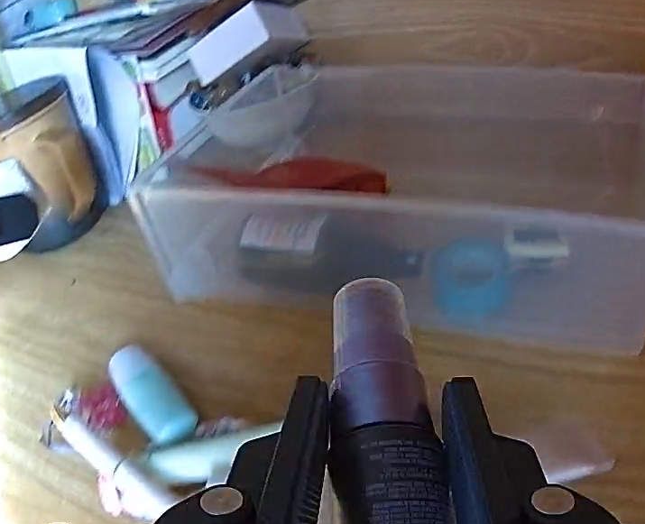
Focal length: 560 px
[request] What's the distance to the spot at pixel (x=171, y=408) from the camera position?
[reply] Approximately 235 millimeters.
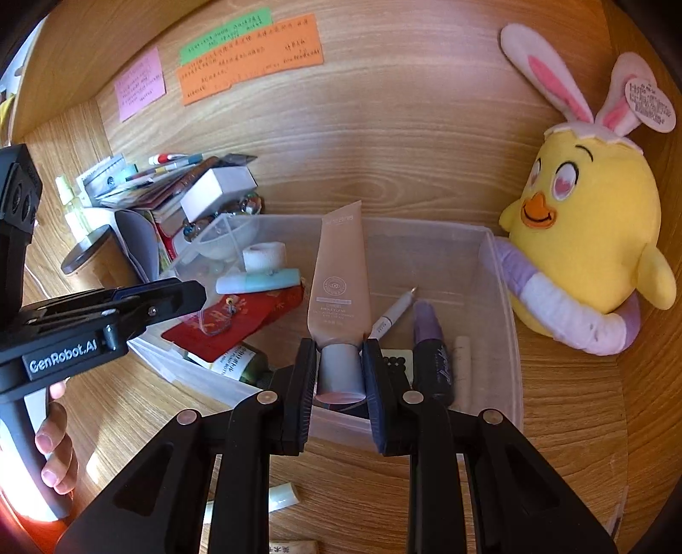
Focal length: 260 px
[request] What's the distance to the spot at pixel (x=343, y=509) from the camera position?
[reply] Approximately 118 millimeters.
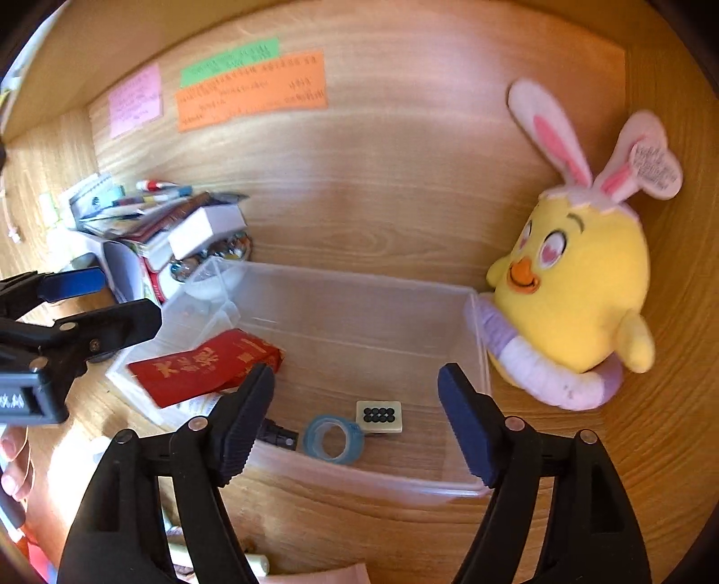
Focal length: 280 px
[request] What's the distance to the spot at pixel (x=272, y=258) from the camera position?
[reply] Approximately 356 millimeters.
